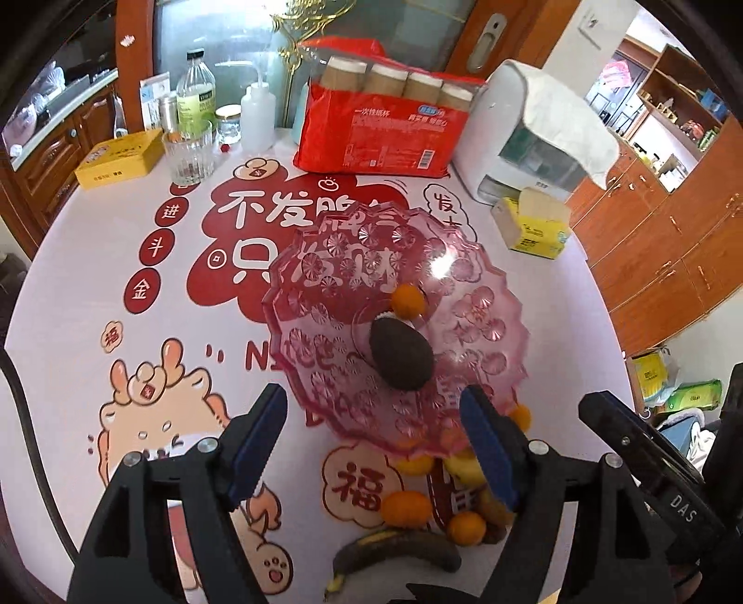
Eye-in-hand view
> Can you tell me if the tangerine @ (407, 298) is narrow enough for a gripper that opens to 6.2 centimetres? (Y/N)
Y.
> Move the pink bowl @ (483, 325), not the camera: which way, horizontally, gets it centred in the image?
Left.
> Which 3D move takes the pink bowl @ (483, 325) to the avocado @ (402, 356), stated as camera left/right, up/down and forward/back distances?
10.5 centimetres to the left; 2.5 centimetres down; 6.2 centimetres back.
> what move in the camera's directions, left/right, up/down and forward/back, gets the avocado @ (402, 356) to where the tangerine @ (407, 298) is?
1.3 centimetres to the right; 5.5 centimetres up; 5.7 centimetres forward.
